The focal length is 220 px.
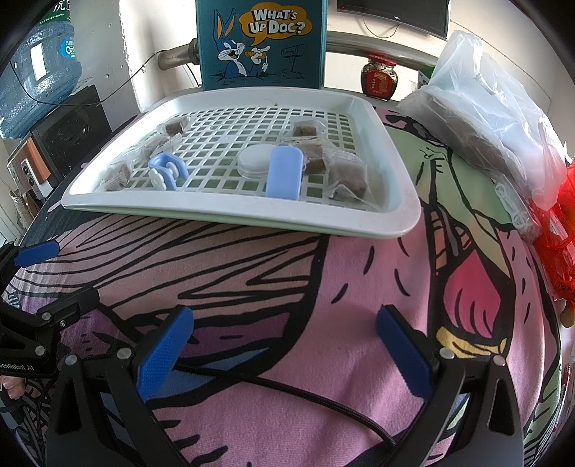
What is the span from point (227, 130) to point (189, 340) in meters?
0.22

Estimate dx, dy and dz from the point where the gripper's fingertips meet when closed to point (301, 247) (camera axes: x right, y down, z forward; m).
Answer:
(0.009, -0.034, 0.011)

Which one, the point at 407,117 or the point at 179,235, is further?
the point at 407,117

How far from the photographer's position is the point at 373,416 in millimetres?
77

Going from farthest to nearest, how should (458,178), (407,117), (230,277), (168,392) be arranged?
(407,117)
(458,178)
(230,277)
(168,392)

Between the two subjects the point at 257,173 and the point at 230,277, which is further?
the point at 257,173

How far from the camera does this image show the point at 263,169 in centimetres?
15.7

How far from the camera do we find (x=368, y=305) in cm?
11.6

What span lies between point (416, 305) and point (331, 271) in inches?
2.29

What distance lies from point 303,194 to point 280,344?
10.0 cm

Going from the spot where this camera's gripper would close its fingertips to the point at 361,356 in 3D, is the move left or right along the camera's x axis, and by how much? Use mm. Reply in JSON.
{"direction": "right", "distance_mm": 38}

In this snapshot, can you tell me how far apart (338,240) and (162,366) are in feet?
0.41

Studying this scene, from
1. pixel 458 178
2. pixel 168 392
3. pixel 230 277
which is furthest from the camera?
pixel 458 178

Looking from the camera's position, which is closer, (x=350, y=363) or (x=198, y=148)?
(x=350, y=363)

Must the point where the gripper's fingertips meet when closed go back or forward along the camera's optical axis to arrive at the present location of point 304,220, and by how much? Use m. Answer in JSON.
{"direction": "back", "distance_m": 0.024}

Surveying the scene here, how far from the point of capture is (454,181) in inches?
7.45

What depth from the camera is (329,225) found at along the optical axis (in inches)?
4.09

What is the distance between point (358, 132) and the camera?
0.22m

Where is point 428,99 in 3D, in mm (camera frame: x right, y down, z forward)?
(232, -231, 242)

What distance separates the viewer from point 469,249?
0.14 m

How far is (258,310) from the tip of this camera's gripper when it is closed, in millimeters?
20

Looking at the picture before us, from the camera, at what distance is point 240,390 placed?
0.09 metres

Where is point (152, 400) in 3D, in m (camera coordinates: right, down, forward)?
(-0.072, 0.086, 0.080)

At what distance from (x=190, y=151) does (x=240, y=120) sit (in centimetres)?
8.2

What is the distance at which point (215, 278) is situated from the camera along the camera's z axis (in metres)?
0.13

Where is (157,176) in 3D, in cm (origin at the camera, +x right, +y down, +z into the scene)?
(-9.7, -5.1, 14.2)

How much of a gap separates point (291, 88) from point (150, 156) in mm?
210
